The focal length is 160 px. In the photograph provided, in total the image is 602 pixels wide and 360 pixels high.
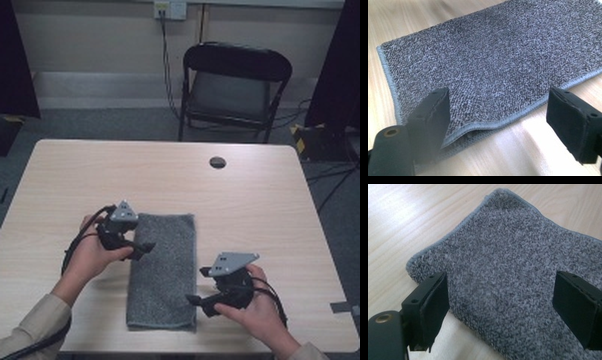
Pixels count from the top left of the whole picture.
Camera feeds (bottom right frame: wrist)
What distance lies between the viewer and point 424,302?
0.069 m

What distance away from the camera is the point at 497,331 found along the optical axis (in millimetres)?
123

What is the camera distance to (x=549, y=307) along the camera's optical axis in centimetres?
12.9

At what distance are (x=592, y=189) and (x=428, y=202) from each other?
0.755 ft

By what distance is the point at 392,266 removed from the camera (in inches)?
6.30

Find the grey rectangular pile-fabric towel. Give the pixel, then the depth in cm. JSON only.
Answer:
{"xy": [521, 279], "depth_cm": 14.6}

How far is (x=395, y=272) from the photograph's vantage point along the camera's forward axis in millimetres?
156

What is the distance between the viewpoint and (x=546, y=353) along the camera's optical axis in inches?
4.51

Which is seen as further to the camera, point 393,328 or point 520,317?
point 520,317

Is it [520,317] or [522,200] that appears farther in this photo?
[522,200]

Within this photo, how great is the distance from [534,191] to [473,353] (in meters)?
0.214

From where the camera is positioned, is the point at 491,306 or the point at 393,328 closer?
the point at 393,328

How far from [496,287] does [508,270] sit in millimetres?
21

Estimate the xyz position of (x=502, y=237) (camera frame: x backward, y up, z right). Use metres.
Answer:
(-0.169, 0.036, 0.018)

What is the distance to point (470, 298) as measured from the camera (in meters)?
0.129

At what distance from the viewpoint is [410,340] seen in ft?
0.215

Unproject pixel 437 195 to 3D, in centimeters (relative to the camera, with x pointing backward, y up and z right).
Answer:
(-21.4, 10.2, -6.4)

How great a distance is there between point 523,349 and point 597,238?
0.506 ft
